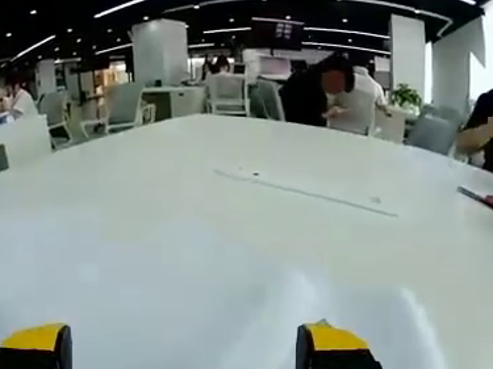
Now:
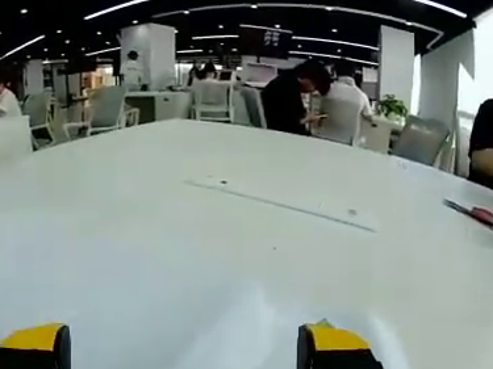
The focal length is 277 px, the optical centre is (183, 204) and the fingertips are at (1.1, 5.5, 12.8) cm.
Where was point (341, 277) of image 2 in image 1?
[369, 259]
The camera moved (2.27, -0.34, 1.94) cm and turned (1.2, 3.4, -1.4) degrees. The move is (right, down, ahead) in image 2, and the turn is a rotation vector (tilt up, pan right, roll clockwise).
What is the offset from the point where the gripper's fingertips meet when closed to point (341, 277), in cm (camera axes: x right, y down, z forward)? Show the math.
Match in image 1: (369, 259)
Lens distortion: large, but it mostly cancels out here
Corrected for the turn = (369, 259) rotated by (-1.2, -3.4, 1.4) degrees = (345, 267)
Parallax in y = 267 - 277 = -10 px
Pixels from centre = 267 - 204 = 63 px
Depth = (focal length * move down - pixels from centre * move ahead) / parallax = (277 * (-0.34) - 63 * 1.94) / (-10) = (-94.18 - 122.22) / (-10) = -216.4 / (-10) = 21.6 cm
Right of the camera ~ 14.3 cm
Down from the camera ~ 6.7 cm
From the fingertips = (right, down, depth) - fingertips = (14.3, 6.7, 21.6) - (1.1, 5.5, 12.8) = (13.2, 1.2, 8.8) cm
Between the fingers? no
